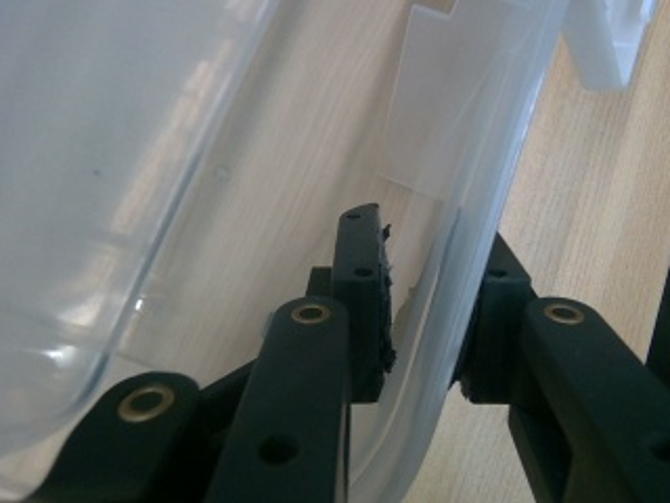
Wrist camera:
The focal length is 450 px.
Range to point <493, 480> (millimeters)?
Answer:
Roughly 153mm from the viewpoint.
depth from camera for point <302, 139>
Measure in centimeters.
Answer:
It's 17cm away.
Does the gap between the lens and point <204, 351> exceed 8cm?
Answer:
Yes
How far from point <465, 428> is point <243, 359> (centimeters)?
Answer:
Straight line: 8cm.
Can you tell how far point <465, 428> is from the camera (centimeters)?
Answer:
About 16cm from the camera.
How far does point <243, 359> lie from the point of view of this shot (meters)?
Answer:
Approximately 0.16m.
